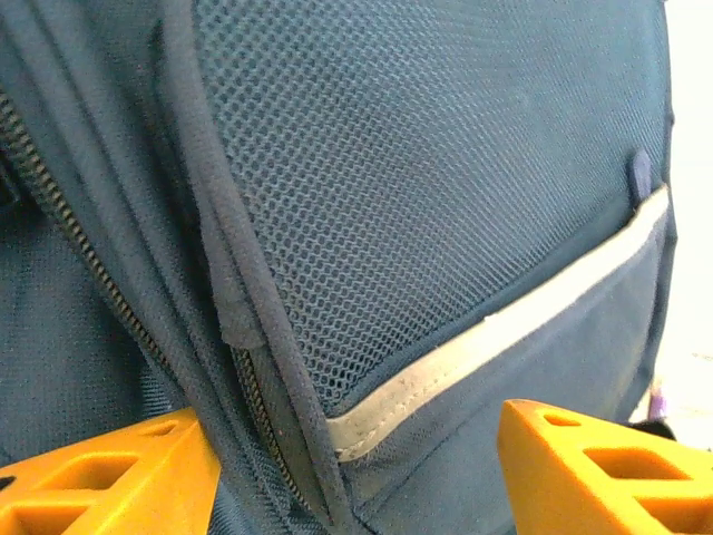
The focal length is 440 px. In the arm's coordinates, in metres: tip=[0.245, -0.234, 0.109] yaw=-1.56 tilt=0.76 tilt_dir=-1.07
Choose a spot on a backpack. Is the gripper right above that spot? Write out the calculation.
Backpack: at (338, 227)
Where the gripper would land: (360, 429)
Error right in the image ≈ -0.004 m
Error up in the image ≈ 0.043 m
Image right, in the arm's axes = (cos(yaw), sin(yaw)) = (cos(-1.56), sin(-1.56)) = (0.011, -1.000)
Image up, in the arm's axes = (-sin(yaw), cos(yaw)) = (1.000, 0.011)
Move = error right × image right + error up × image up = -0.004 × (0.011, -1.000) + 0.043 × (1.000, 0.011) = (0.043, 0.004) m
New position = tip + move = (0.245, -0.234) + (0.043, 0.004) = (0.288, -0.230) m
Distance to move = √(0.043² + 0.004²) = 0.043 m
Lined up (within 0.02 m)? 0.043 ≥ 0.02, so no
